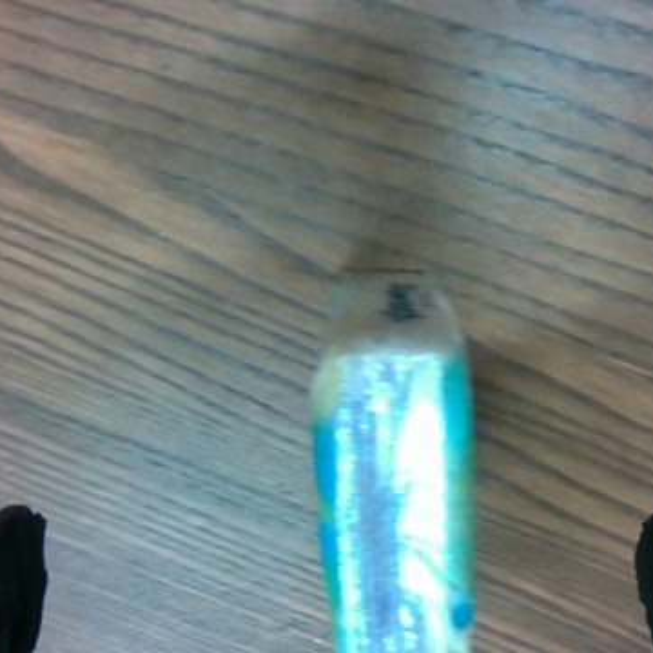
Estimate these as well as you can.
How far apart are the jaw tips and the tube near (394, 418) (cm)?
2.1
